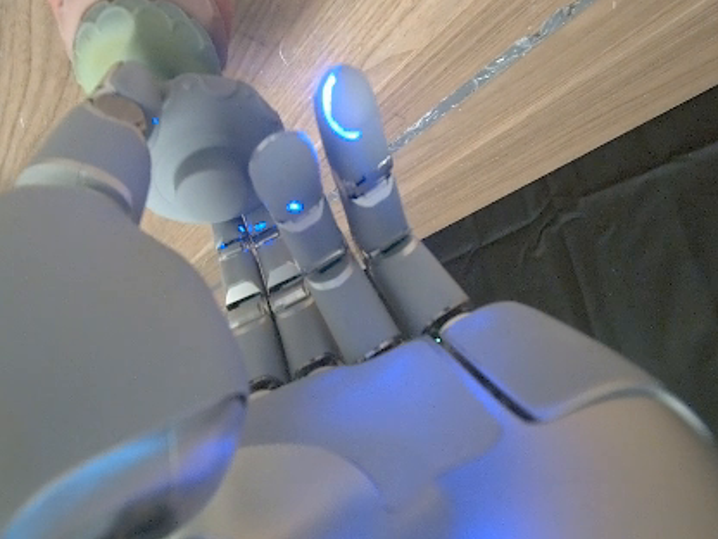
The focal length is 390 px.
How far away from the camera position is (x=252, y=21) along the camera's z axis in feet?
0.77

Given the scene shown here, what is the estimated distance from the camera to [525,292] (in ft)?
1.81

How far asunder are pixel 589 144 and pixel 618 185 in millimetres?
56

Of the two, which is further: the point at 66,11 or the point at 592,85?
the point at 592,85

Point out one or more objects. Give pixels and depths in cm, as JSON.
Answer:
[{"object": "small grey-blue disk", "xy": [204, 154], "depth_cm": 12.6}]

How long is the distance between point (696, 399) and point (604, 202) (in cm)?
21.1

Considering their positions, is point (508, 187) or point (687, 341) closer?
point (687, 341)

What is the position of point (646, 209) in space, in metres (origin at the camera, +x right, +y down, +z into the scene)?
(0.315, -0.060, 0.479)

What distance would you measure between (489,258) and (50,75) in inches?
20.97

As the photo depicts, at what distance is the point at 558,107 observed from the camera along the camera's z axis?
412mm

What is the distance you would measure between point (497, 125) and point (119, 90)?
0.38m

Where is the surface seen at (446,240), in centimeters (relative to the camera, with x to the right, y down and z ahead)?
(13.1, -4.0, 63.0)

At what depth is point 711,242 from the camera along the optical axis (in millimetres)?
441

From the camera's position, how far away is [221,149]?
0.13 meters

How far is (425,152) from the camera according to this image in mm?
422

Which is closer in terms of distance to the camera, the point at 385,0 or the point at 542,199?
the point at 385,0

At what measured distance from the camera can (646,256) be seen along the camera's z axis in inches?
18.71

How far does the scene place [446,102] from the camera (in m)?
0.36
